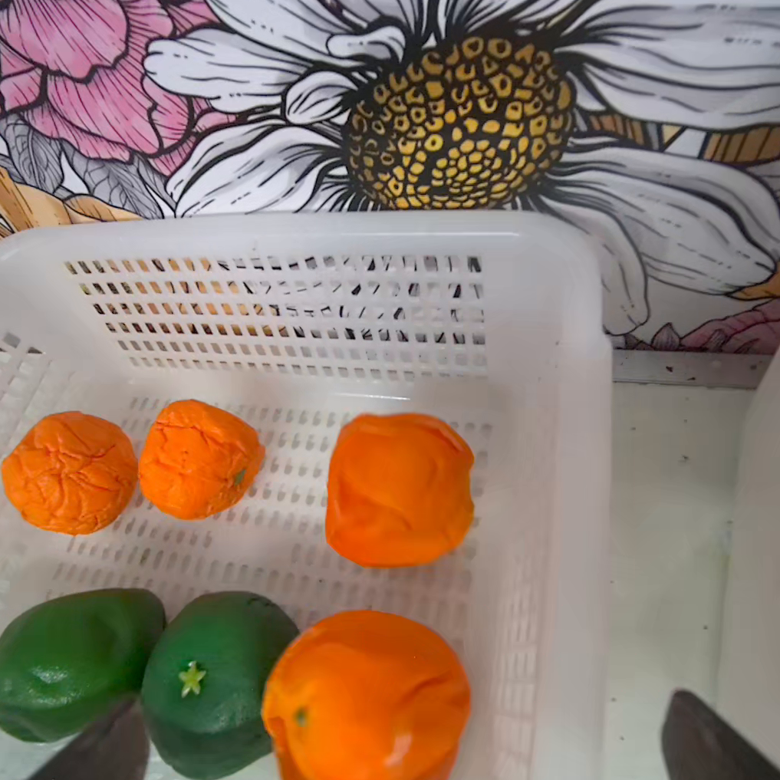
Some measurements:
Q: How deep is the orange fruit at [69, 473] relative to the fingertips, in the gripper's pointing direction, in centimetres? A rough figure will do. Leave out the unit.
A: 18
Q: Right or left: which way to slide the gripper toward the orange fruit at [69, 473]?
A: left
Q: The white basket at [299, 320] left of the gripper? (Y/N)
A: Y
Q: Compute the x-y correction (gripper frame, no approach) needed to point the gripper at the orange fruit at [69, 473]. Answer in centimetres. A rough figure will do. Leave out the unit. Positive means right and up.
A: (-19, -6)
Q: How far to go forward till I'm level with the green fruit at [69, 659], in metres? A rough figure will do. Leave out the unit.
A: 0.09
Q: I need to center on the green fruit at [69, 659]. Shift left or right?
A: left
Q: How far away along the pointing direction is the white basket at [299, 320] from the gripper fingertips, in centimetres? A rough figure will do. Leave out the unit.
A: 23
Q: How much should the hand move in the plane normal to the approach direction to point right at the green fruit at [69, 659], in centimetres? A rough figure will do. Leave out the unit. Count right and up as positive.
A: (-15, -10)
